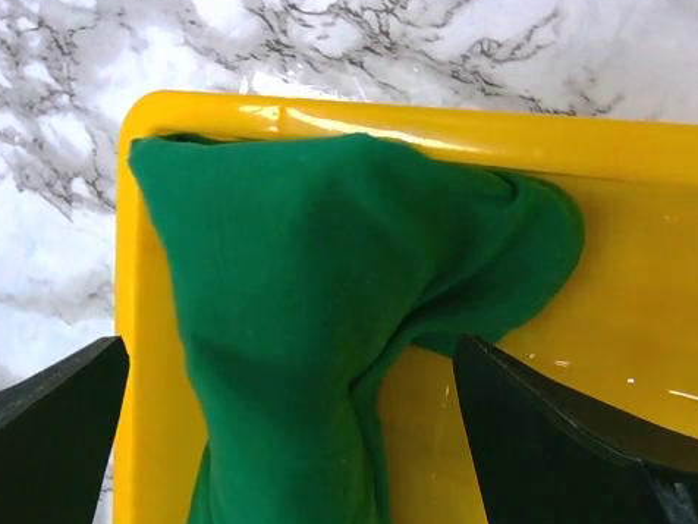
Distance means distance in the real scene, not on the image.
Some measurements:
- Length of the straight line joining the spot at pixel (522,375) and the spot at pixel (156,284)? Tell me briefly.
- Straight line: 126 mm.
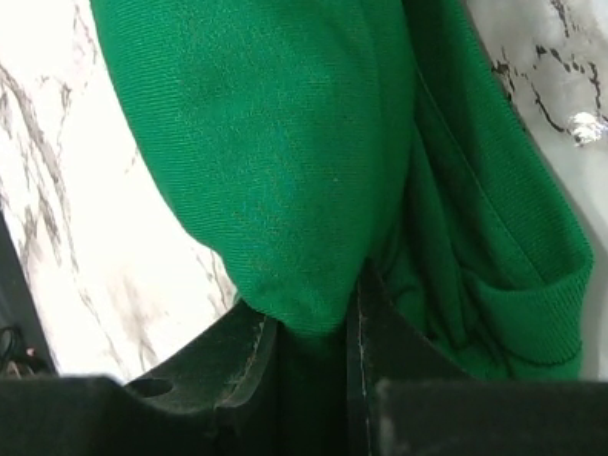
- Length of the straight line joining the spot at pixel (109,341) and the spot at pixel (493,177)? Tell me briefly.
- Straight line: 240 mm.
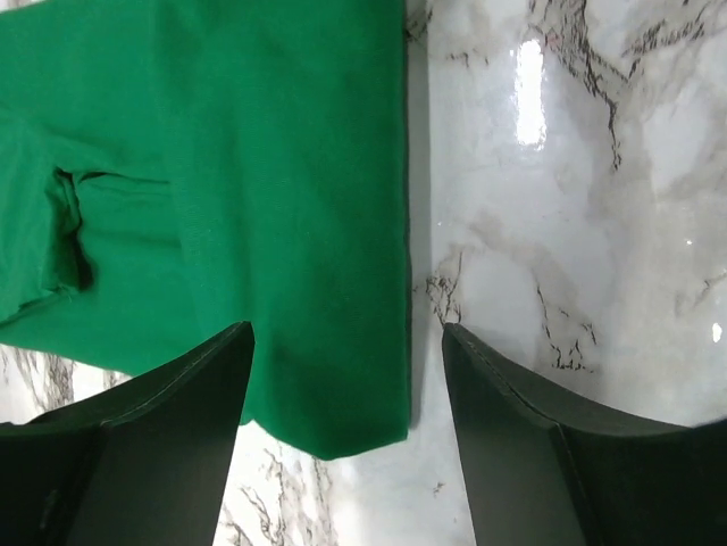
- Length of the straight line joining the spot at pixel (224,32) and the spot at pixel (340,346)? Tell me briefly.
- Straight line: 110 mm.
